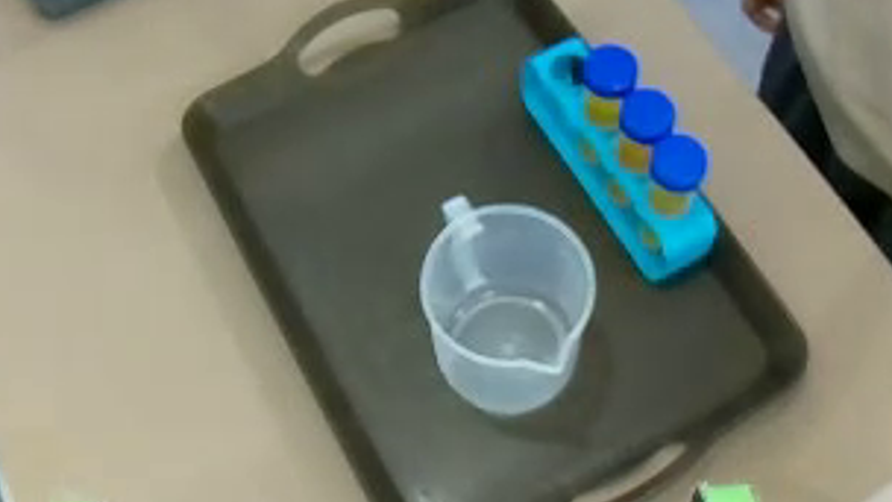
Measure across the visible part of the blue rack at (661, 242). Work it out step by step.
True size ~ 17.7 cm
Edge pixels: (542, 50), (694, 266)
Apparent size = sqrt((694 - 542)**2 + (266 - 50)**2) = 264 px
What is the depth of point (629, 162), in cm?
66.3
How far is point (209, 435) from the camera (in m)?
0.68
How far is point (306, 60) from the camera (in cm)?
79.9
